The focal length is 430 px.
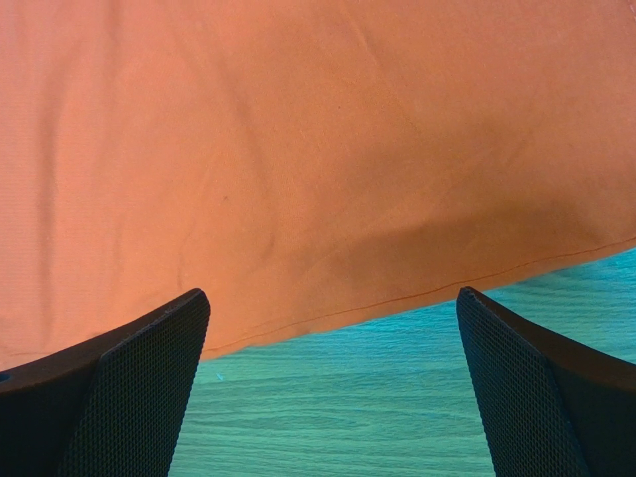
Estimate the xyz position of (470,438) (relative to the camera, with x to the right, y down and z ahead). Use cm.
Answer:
(7.4, 9.8, 20.5)

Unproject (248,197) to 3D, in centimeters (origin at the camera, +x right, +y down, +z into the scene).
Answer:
(-3.6, -2.1, 22.7)

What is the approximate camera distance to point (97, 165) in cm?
27.4

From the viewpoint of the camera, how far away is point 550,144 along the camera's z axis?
15.5 centimetres

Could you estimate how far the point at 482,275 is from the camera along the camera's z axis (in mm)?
181

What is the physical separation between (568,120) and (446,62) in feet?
0.165

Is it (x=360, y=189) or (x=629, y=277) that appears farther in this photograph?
(x=360, y=189)

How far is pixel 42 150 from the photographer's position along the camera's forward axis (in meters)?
0.295

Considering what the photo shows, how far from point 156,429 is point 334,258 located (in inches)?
4.68

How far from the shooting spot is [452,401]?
0.670 feet

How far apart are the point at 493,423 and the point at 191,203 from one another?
0.191 meters

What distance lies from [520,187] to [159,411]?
14.5cm

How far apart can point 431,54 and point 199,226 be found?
0.153 meters

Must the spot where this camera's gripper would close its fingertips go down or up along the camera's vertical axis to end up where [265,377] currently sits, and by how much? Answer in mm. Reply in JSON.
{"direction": "down", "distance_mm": 61}

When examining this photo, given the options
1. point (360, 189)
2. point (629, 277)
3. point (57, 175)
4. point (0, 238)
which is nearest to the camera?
point (629, 277)

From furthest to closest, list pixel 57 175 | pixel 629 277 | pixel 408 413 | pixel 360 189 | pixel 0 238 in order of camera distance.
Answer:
pixel 0 238 → pixel 57 175 → pixel 408 413 → pixel 360 189 → pixel 629 277

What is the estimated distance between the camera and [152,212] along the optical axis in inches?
10.35

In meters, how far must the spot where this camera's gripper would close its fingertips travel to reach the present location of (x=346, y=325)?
0.076

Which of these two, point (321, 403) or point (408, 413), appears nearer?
point (408, 413)

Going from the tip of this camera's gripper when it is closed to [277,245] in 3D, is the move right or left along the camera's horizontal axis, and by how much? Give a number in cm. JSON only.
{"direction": "left", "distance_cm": 2.5}

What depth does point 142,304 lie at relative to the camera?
29.1cm

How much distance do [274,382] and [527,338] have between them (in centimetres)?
18.9

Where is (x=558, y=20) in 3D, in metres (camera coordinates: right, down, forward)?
(0.083, -0.076, 0.144)

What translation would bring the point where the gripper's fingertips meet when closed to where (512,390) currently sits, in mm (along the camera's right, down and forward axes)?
(40, 14, -52)

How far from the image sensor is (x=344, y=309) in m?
0.219

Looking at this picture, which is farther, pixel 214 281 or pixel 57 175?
pixel 57 175

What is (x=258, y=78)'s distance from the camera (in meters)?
0.205
